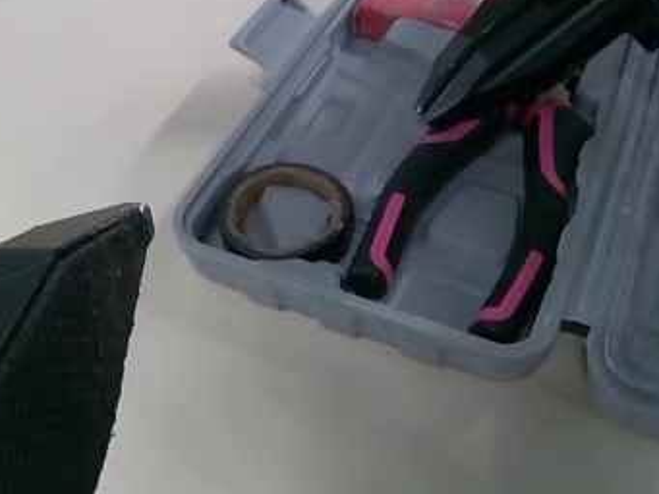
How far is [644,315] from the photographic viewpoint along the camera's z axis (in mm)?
213

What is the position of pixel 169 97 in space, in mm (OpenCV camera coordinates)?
(-62, -58, 292)

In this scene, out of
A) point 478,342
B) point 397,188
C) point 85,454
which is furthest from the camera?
point 397,188

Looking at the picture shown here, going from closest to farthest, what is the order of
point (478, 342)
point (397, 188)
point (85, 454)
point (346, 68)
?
point (85, 454)
point (478, 342)
point (397, 188)
point (346, 68)

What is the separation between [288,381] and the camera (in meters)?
0.215

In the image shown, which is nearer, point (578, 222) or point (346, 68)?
point (578, 222)

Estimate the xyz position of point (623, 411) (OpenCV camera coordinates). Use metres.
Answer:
(0.074, 0.042, 0.196)

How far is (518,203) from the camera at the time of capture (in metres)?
0.247

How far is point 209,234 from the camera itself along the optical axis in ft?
0.794

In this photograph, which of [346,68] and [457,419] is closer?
[457,419]

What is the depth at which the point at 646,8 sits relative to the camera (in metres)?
0.222

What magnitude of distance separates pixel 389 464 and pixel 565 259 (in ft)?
0.255

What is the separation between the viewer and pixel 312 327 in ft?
0.740

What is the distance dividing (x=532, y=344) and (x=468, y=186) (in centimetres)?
6.7

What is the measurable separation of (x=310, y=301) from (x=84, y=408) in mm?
143

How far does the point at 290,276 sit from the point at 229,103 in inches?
3.79

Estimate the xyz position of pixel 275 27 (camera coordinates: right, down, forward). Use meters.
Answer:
(-0.021, -0.083, 0.283)

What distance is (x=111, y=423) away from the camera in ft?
0.292

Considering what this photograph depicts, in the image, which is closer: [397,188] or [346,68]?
[397,188]

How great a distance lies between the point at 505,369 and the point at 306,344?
0.183 ft

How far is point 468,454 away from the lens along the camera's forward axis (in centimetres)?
20.1

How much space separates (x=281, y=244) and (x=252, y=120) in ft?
0.162

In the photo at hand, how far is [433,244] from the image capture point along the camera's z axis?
23.8cm
